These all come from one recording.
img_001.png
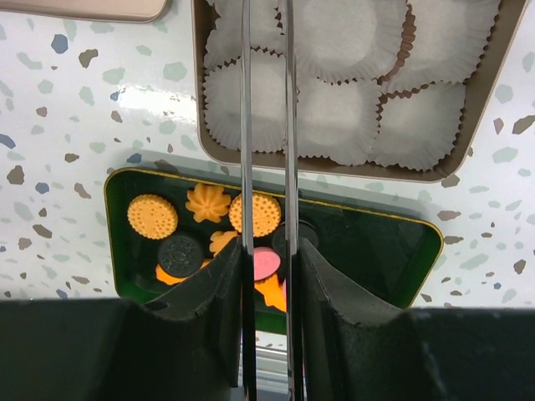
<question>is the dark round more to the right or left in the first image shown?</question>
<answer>left</answer>
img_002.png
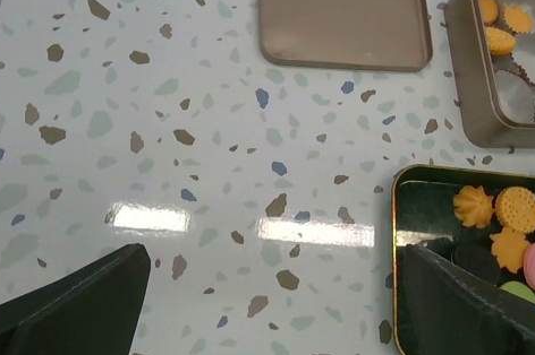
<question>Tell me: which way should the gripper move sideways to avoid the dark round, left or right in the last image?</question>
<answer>left</answer>
